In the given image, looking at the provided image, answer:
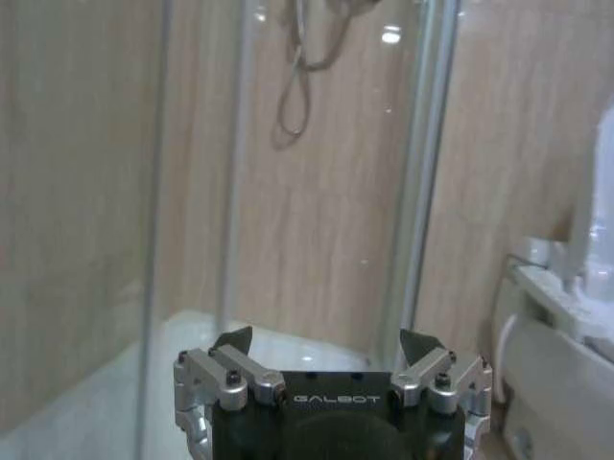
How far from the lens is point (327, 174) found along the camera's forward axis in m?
1.200

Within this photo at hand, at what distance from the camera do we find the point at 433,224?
3.866 feet

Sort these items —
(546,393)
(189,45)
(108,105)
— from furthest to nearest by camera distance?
(189,45) > (546,393) > (108,105)

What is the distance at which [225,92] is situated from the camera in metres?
1.212

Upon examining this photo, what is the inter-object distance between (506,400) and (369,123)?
0.920m

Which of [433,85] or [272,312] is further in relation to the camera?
[272,312]

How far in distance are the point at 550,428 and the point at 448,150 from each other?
72.1 centimetres

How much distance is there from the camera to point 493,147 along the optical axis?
1.155 metres

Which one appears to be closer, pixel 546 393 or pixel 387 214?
pixel 546 393

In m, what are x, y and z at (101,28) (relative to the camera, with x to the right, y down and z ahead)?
(-0.460, -0.328, 0.669)

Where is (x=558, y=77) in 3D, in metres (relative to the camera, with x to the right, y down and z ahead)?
(0.871, -0.415, 1.127)

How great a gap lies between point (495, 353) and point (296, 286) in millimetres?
719

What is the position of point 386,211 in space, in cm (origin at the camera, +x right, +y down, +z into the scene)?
(27.0, -5.8, 119.0)

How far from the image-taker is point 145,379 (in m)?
0.506

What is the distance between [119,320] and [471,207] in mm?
1189

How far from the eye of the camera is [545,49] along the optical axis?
112.5 centimetres

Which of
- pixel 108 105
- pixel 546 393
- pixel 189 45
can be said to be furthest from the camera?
pixel 189 45

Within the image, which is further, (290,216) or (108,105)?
(290,216)

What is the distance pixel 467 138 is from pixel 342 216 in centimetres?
50.4

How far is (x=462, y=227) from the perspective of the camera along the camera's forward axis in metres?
1.175

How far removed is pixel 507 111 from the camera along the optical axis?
114.5 cm

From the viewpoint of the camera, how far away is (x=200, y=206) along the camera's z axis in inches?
48.88

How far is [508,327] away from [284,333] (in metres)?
0.772
